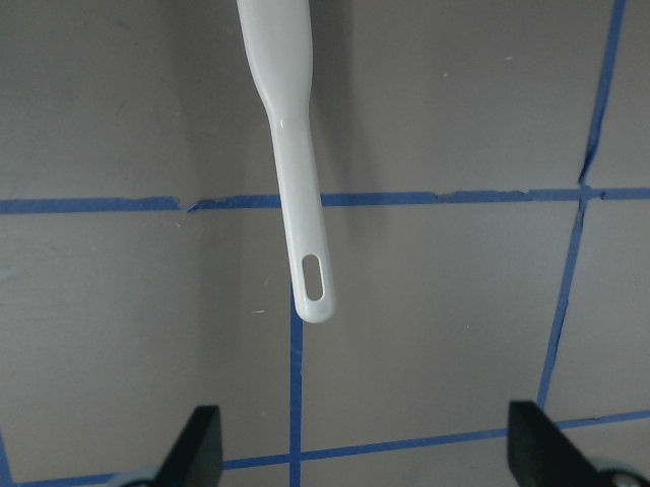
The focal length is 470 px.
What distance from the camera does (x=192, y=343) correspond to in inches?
14.67

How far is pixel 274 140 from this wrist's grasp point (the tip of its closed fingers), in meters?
0.175

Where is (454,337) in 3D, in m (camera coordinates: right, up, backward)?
(0.109, -0.086, -0.414)

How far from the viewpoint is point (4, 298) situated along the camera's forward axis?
0.336 m

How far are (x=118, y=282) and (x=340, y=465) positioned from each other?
0.262m

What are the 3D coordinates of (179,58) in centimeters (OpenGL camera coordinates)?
(-9.8, 11.8, -30.3)

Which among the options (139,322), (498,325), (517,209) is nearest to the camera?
(139,322)

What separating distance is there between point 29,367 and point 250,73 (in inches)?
10.88

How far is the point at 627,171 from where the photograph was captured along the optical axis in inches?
15.37

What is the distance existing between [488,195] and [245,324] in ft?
0.720

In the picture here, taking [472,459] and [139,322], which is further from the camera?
[472,459]

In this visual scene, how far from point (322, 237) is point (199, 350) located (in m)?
0.164

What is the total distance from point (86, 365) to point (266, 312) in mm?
144

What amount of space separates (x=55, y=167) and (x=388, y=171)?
0.231 metres

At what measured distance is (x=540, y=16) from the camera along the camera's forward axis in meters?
0.334

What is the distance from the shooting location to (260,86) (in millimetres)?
272

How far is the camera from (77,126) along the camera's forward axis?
30.7cm

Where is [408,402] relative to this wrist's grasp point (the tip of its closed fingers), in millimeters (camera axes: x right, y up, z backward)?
(60, -88, -270)

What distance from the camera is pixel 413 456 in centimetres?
45.2

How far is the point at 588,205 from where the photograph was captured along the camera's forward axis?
0.394 m

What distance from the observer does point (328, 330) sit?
390mm

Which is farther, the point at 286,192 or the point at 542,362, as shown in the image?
the point at 542,362

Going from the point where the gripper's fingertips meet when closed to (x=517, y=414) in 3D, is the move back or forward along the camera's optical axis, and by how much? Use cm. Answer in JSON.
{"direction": "back", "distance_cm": 2.1}

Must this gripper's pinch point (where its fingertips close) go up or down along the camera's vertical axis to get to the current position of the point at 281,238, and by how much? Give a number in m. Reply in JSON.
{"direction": "up", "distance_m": 0.061}

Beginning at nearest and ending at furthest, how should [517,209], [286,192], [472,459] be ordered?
[286,192] → [517,209] → [472,459]

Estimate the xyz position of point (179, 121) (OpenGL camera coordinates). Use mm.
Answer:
(-102, 80, -316)
